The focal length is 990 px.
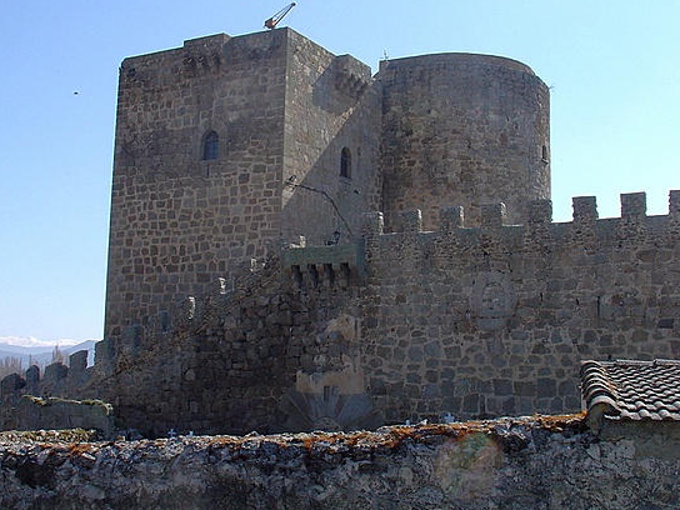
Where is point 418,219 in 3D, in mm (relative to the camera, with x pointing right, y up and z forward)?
(1371, 628, 17502)

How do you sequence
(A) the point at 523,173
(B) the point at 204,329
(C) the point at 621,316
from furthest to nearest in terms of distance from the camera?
(A) the point at 523,173 > (B) the point at 204,329 > (C) the point at 621,316

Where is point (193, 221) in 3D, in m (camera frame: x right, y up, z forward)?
(-3.10, 0.70, 20.93)

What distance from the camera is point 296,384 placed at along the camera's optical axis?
59.4 feet

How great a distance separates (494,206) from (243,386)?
566cm

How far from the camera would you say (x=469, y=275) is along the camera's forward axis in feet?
54.9

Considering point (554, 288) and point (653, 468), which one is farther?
point (554, 288)

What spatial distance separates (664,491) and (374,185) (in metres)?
16.3

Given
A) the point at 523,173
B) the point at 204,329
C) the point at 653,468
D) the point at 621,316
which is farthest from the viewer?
the point at 523,173

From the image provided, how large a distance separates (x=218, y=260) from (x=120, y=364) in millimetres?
3014

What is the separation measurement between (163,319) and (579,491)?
1279 cm

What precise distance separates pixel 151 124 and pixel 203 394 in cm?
666

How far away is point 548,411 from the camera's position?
52.0 ft

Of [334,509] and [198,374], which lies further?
[198,374]

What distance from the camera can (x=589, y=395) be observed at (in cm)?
771

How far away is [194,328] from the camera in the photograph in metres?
18.6

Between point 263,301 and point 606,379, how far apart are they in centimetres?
1055

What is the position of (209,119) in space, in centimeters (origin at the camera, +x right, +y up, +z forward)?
(-280, 291, 2116)

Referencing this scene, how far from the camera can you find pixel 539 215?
16350 mm

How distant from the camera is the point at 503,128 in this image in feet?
76.1

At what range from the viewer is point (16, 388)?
20.1m

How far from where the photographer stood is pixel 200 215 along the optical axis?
2086 centimetres

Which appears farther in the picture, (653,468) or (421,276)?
(421,276)
